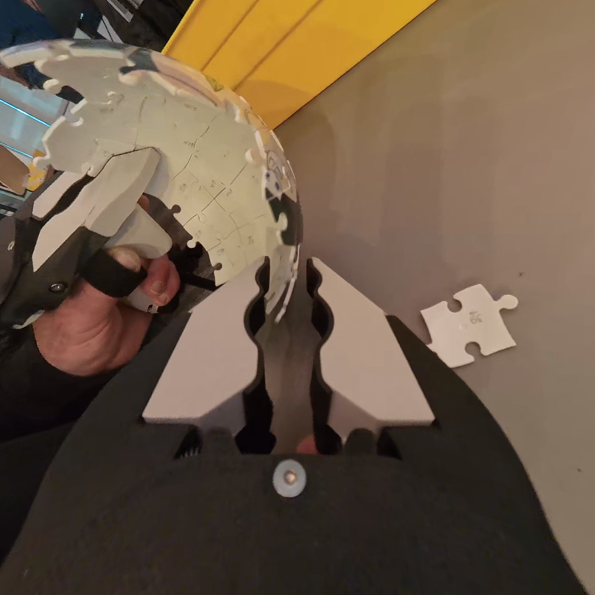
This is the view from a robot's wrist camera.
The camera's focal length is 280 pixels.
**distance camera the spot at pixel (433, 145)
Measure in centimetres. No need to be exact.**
15

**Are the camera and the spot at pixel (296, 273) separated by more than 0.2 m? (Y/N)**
N

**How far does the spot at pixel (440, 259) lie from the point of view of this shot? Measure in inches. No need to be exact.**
5

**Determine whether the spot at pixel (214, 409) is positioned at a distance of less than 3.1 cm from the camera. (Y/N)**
N

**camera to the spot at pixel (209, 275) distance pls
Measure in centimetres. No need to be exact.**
26

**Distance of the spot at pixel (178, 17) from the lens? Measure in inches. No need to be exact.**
50

